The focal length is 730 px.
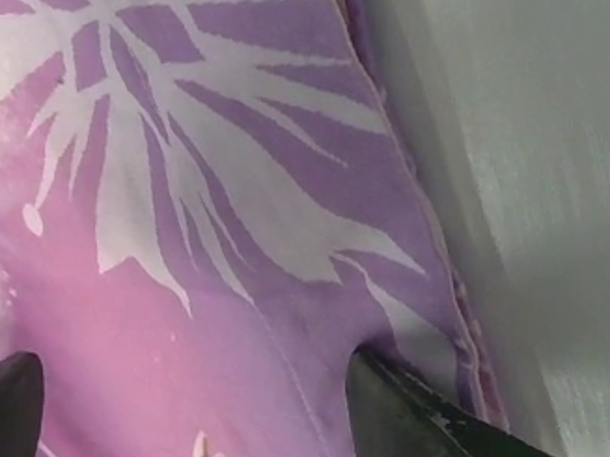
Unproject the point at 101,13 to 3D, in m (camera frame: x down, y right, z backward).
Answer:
(-0.041, -0.039, -0.137)

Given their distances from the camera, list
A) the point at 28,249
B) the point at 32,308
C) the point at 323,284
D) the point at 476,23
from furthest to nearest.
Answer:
the point at 32,308 → the point at 28,249 → the point at 323,284 → the point at 476,23

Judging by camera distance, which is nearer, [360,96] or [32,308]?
[360,96]

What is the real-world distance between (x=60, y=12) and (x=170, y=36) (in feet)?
0.096

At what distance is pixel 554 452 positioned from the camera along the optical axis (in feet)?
0.424

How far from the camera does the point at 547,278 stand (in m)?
0.113

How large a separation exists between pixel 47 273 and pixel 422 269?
12.2 cm

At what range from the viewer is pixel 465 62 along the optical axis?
101 mm

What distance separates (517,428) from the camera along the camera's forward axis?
0.133 m

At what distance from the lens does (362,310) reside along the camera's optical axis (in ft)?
0.466

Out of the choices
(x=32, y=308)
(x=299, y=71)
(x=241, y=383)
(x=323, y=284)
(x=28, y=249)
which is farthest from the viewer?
(x=32, y=308)

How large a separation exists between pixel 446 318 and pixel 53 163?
0.101 metres

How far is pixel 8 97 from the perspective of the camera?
169 millimetres

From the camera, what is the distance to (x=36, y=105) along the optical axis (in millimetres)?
165

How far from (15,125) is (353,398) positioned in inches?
4.07

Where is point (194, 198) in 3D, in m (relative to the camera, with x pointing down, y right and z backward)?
(-0.006, -0.023, -0.150)

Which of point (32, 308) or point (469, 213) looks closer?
point (469, 213)

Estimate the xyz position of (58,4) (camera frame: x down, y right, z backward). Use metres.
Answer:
(-0.045, -0.049, -0.143)

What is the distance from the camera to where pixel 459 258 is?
122 millimetres

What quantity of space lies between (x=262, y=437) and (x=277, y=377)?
27mm

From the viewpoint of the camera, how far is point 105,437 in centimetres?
24.7

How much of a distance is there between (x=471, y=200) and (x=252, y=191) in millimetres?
44

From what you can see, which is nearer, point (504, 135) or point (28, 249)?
point (504, 135)
